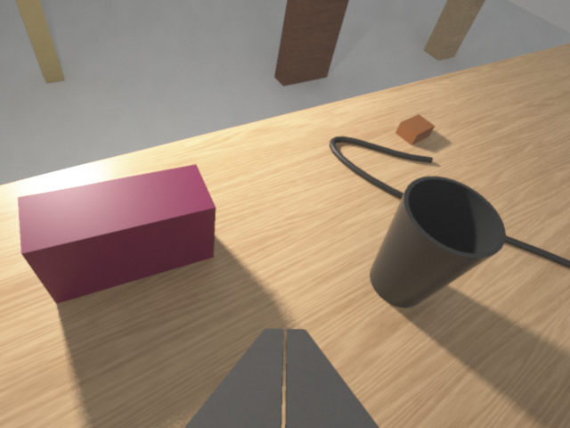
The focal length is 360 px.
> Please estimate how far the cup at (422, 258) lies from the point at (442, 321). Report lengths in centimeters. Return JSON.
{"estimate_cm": 8.6}
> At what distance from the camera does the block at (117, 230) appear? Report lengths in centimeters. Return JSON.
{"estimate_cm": 20.6}
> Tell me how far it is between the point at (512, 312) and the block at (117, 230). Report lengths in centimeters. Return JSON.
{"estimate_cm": 30.2}
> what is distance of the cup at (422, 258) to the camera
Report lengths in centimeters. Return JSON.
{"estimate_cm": 22.0}
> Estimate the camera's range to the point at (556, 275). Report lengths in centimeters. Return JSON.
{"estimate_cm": 32.6}
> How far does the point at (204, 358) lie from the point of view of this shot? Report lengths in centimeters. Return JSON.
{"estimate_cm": 22.8}
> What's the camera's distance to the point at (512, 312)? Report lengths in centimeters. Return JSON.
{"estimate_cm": 29.2}
